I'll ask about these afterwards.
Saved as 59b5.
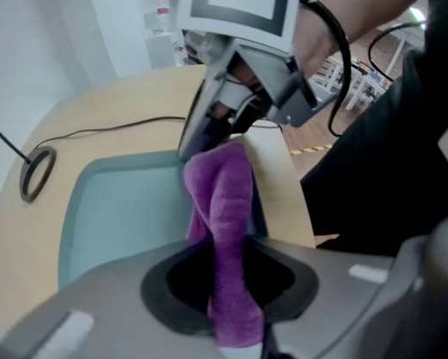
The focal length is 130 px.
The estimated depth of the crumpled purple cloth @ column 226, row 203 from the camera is 0.104 m.
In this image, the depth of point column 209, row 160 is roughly 0.110 m.
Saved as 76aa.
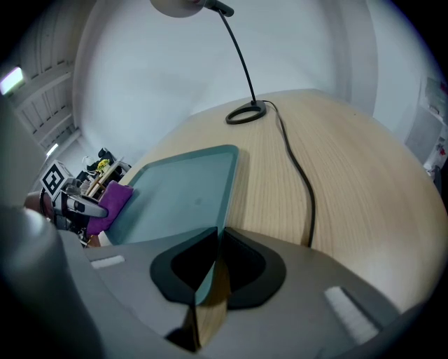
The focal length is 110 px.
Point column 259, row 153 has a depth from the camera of 0.178 m.
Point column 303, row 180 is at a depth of 0.114 m.
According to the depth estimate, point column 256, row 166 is 0.159 m from the camera.
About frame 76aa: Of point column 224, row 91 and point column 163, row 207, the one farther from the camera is point column 224, row 91.
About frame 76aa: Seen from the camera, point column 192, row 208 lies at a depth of 0.145 m.
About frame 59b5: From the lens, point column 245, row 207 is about 0.109 m away.
